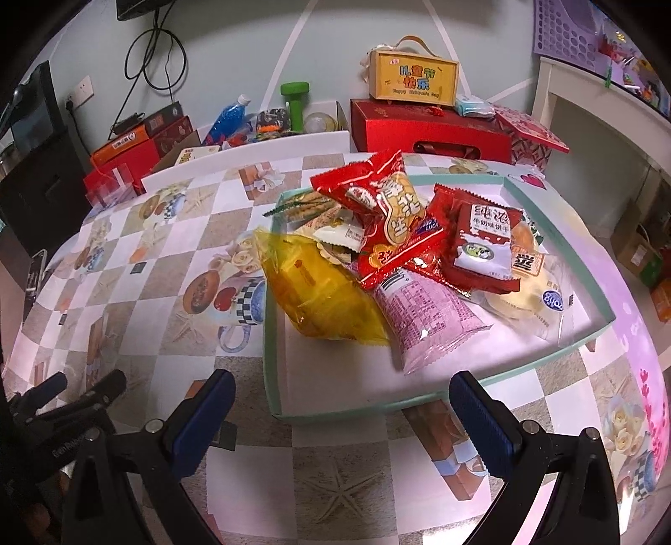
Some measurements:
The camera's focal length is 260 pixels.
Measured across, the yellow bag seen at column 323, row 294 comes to 5.0 centimeters.
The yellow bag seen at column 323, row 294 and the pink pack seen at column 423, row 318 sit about 6.4 centimeters from each other.
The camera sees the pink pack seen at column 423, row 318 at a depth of 15.0 centimeters.
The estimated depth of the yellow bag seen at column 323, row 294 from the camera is 16.3 centimeters.
